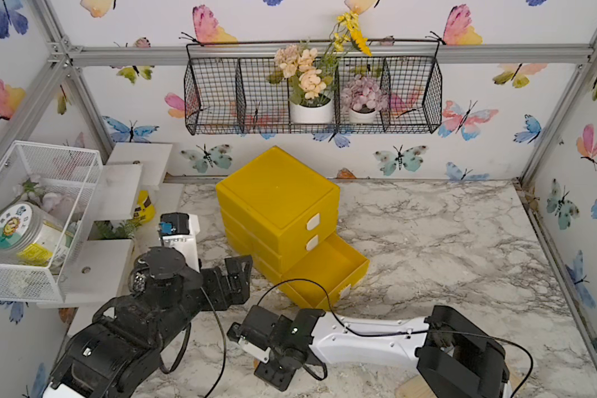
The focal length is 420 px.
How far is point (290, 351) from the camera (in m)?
0.644
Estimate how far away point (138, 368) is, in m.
0.453
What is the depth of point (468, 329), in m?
0.533
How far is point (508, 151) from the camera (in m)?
1.184
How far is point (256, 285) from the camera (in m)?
1.020
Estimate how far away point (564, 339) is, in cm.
93.2
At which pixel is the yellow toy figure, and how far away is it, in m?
(144, 209), 1.078 m
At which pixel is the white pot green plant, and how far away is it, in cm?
(101, 230), 96.6 cm
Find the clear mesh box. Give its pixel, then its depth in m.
(52, 191), 0.762 m
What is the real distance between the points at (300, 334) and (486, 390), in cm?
26.4
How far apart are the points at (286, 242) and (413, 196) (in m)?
0.513
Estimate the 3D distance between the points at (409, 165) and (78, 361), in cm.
100.9
